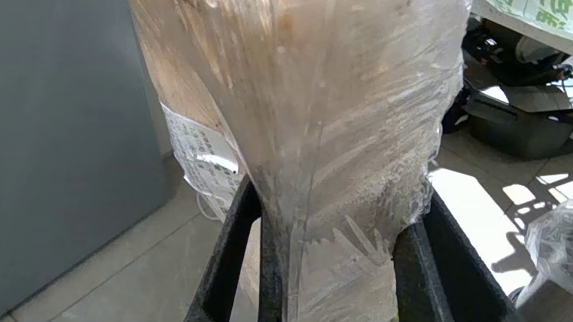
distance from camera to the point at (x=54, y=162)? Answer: ~37.4 inches.
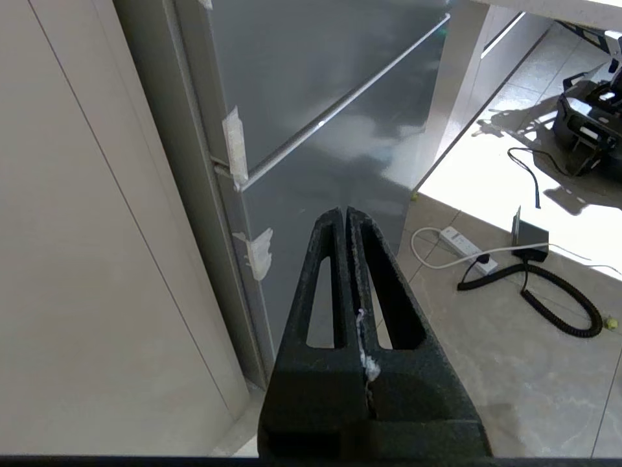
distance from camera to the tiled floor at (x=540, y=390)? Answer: ~43.0 inches.
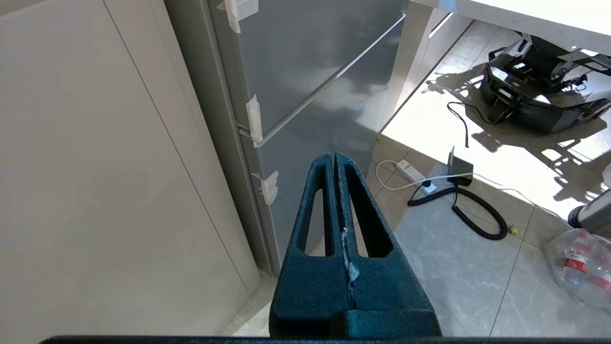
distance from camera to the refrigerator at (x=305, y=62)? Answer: ~20.2 inches.
